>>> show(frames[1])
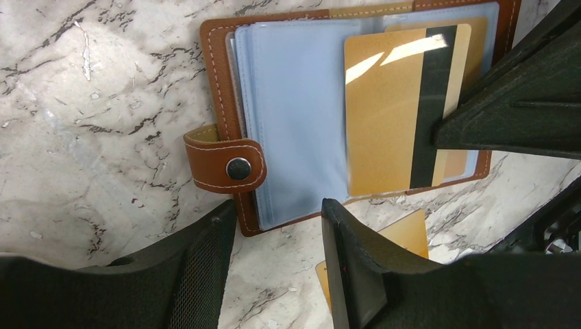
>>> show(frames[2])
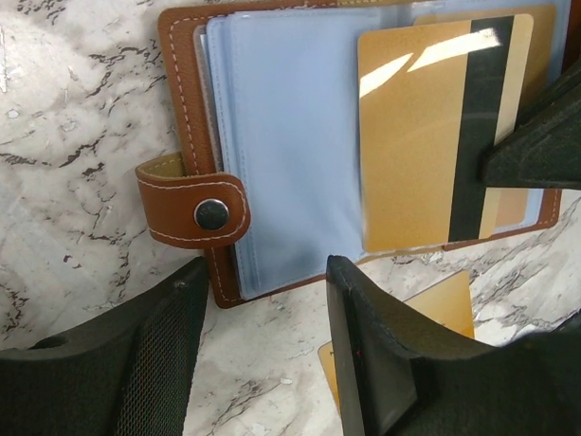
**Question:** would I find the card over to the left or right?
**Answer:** Right.

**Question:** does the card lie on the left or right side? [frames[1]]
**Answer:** Right.

